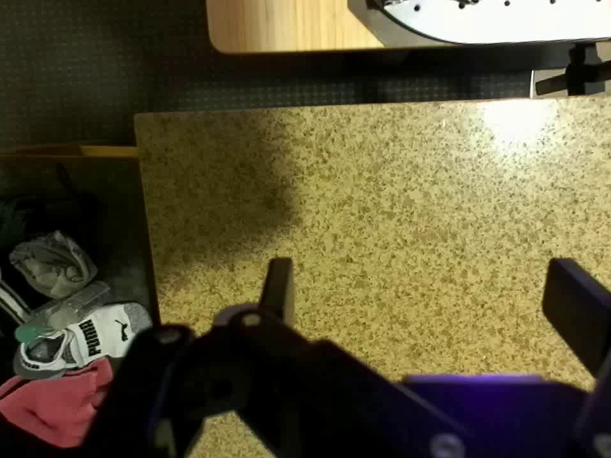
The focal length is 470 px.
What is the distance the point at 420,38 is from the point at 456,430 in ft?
1.384

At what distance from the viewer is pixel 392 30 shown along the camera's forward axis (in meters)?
0.427

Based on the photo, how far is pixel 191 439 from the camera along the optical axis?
0.109m

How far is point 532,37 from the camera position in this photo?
0.413 meters

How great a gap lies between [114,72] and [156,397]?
52.05 inches

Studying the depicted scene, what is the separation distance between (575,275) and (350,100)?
43.75 inches

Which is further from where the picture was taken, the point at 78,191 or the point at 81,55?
the point at 81,55

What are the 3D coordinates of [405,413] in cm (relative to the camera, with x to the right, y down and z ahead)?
(1.6, 3.0, 7.5)

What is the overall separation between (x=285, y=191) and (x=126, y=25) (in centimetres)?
99.4

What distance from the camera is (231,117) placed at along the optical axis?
44.7cm

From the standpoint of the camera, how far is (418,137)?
1.423 ft

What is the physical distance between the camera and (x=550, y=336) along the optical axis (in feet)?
1.526

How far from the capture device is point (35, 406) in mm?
671

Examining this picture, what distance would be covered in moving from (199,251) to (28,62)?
1091 mm

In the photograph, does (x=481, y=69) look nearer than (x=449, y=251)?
No

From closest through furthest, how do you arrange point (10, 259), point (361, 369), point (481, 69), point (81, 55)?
point (361, 369), point (10, 259), point (481, 69), point (81, 55)

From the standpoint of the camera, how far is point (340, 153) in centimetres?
44.4

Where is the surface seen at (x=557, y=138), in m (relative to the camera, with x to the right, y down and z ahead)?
(0.235, -0.084, 0.422)

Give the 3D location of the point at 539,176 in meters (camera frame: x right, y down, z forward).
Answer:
(0.222, -0.050, 0.431)

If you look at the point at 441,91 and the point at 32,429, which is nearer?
the point at 32,429

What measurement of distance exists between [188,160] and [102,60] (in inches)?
37.61

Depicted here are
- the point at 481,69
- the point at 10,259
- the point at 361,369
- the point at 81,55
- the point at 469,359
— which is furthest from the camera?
the point at 81,55

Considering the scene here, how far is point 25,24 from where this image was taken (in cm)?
124.1
